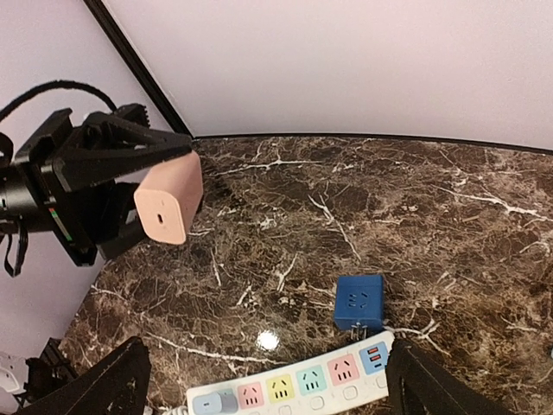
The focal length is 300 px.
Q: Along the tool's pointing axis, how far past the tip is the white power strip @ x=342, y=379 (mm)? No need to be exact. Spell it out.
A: One hundred twenty-eight millimetres
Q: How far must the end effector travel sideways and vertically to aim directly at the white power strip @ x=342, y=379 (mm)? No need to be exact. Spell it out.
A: Right: eighty-nine millimetres and down: two hundred thirty-three millimetres
